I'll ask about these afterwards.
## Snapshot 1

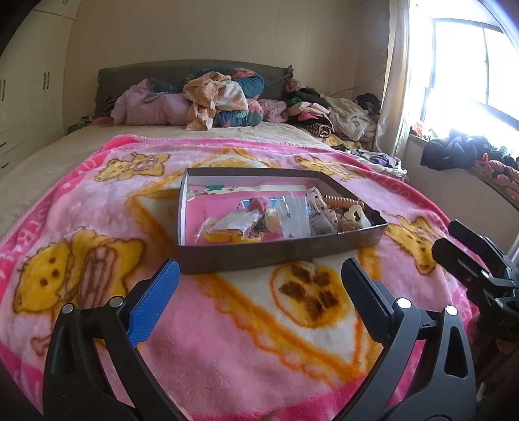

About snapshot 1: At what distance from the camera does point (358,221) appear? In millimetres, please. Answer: The distance from the camera to point (358,221) is 254 mm.
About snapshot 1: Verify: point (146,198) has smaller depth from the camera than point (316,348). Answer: no
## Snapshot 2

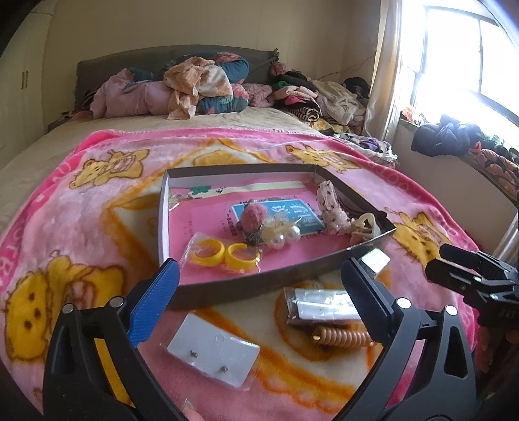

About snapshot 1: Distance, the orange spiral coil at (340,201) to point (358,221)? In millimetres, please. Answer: The 3D distance between the orange spiral coil at (340,201) and point (358,221) comes to 76 mm.
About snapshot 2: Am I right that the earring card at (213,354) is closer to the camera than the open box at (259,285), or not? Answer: yes
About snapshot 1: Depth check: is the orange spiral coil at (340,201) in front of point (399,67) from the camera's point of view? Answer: yes
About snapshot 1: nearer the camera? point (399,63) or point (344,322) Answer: Measured from the camera, the closer of point (399,63) and point (344,322) is point (344,322).
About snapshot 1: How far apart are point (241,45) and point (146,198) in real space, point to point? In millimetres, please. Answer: The direct distance between point (241,45) and point (146,198) works out to 2264 mm.
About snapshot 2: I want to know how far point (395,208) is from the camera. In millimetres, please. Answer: Point (395,208) lies at roughly 366 mm from the camera.
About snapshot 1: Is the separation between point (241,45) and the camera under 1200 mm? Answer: no
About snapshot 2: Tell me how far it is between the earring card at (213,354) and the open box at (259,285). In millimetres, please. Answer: The actual distance between the earring card at (213,354) and the open box at (259,285) is close to 75 mm.
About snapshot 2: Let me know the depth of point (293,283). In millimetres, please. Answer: Point (293,283) is at a depth of 194 mm.
